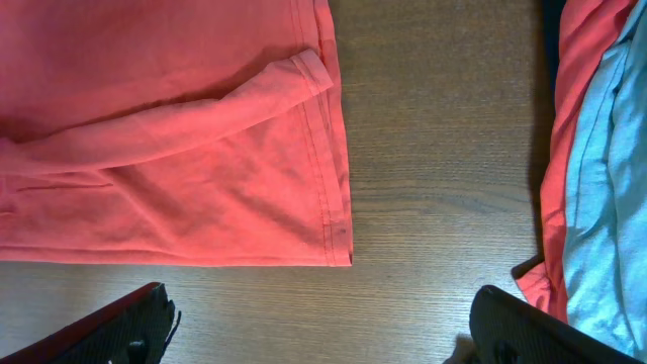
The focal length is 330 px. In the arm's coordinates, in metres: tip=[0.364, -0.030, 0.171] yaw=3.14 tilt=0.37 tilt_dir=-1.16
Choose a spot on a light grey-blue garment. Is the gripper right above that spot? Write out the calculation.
Light grey-blue garment: at (605, 247)
Where the gripper would land: (355, 203)
Gap right in the picture ≈ 0.168 m
Gap up in the picture ≈ -0.020 m
Picture right, in the arm's axes = (cos(yaw), sin(yaw)) = (cos(3.14), sin(3.14)) = (-1.000, 0.002)
Picture up, in the arm's axes = (-sin(yaw), cos(yaw)) = (-0.002, -1.000)
Move = gap right × picture right + gap up × picture up = 0.168 × (-1.000, 0.002) + (-0.020) × (-0.002, -1.000) = (-0.168, 0.020) m
Target = tip + move = (0.364, -0.030) + (-0.168, 0.020) = (0.196, -0.010) m
Length of the move = √((-0.168)² + 0.020²) = 0.169 m
Lined up (within 0.02 m)? 0.169 ≥ 0.02, so no
